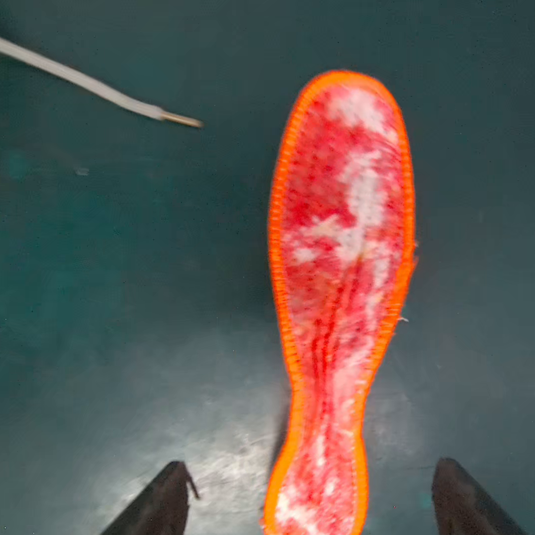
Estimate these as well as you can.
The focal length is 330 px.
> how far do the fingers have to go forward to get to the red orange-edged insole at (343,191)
~4.5 inches.
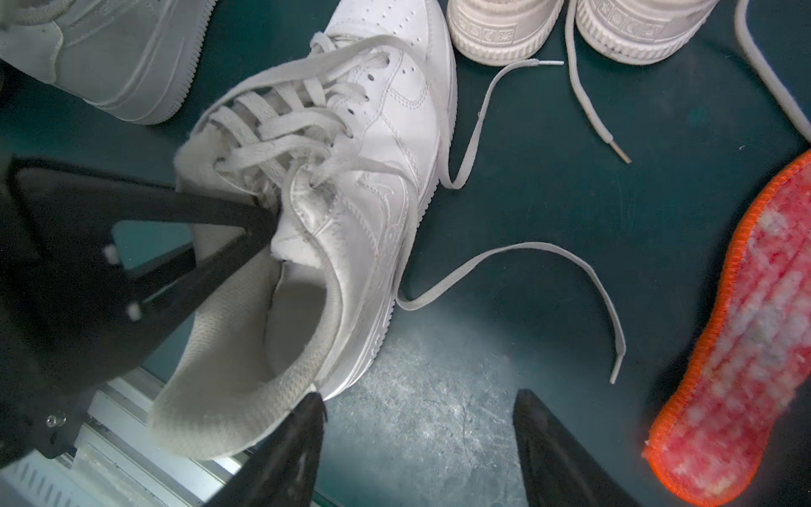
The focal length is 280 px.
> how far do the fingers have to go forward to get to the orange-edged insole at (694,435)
~1.8 inches.
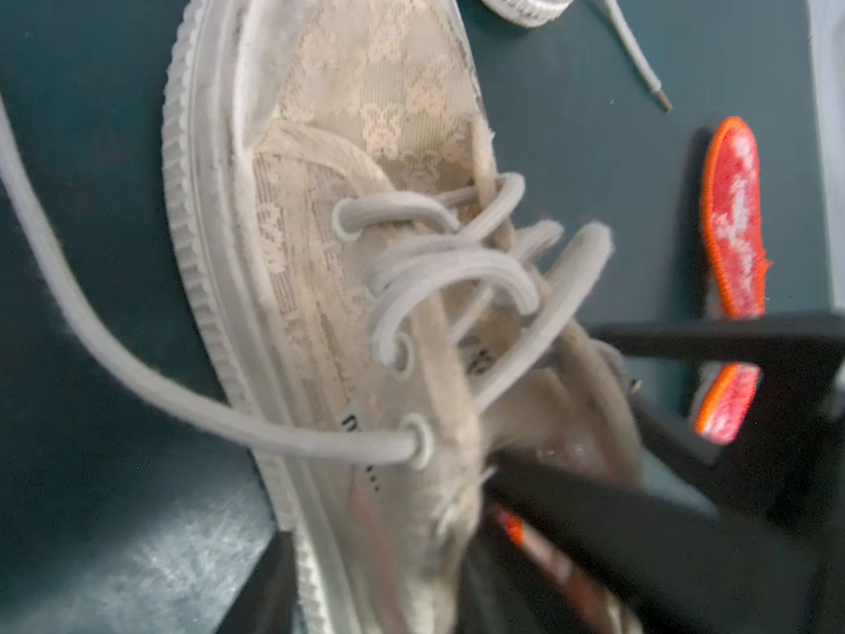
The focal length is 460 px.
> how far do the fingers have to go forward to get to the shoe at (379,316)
~0.6 inches.
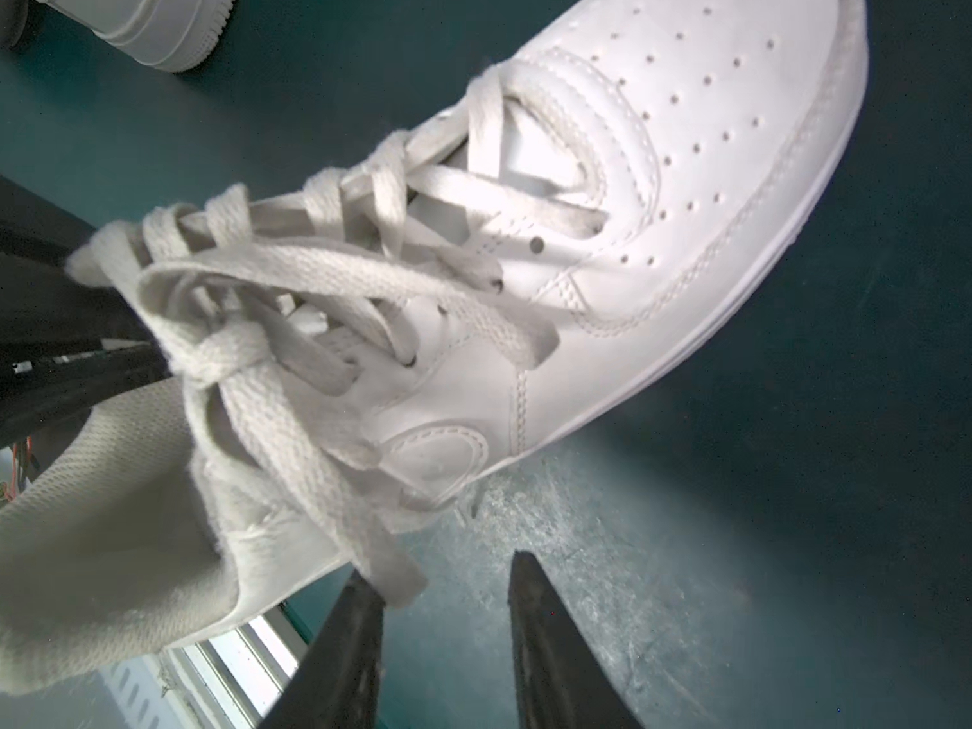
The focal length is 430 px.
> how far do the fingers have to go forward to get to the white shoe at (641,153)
~2.0 inches.
